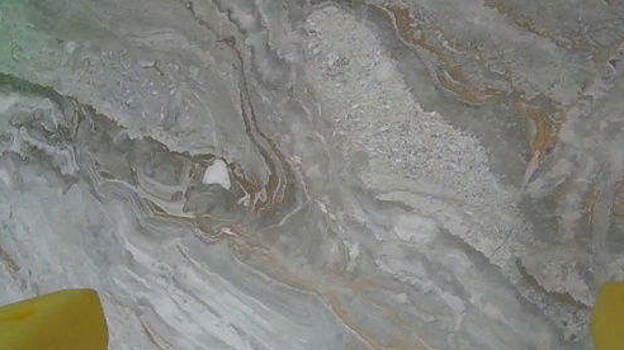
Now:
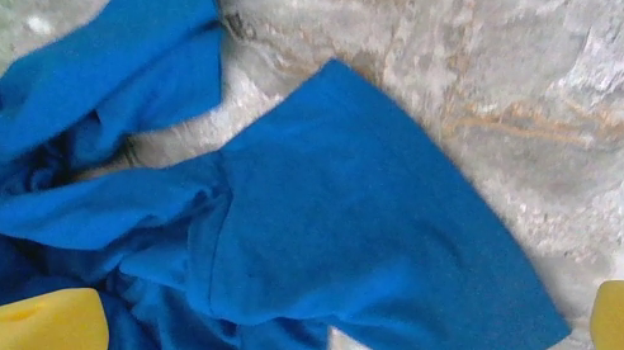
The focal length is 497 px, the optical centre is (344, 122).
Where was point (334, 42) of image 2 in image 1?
[512, 76]
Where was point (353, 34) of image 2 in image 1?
[537, 74]
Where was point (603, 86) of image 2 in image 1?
out of view
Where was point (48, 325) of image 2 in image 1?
on the gripper
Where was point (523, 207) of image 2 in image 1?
out of view
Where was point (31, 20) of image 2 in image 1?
out of view
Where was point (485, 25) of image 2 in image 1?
out of view
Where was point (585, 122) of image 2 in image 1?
out of view
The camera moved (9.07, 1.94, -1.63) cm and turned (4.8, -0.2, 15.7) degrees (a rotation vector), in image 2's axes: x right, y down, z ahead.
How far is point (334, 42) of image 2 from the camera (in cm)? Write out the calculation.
In image 1: (512, 76)
Lens distortion: small
Without the rotation = (512, 76) rotated by (-4.8, 0.2, -15.7) degrees = (500, 74)
Parallax in x = 500 − 334 = 166 px
Pixels from centre = 500 − 344 = 156 px
Depth = (focal length × move right − pixels from centre × move ahead) ÷ parallax = (497 × 9.07 − 156 × (-1.63)) ÷ 166 = (4507.79 − (-254.28)) ÷ 166 = 4762.07 ÷ 166 = 28.7 cm
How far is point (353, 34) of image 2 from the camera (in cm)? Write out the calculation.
In image 1: (537, 74)
Lens distortion: small
Without the rotation = (537, 74) rotated by (-4.8, 0.2, -15.7) degrees = (523, 65)
Parallax in x = 523 − 353 = 170 px
Pixels from centre = 523 − 344 = 179 px
Depth = (focal length × move right − pixels from centre × move ahead) ÷ parallax = (497 × 9.07 − 179 × (-1.63)) ÷ 170 = (4507.79 − (-291.77)) ÷ 170 = 4799.56 ÷ 170 = 28.2 cm
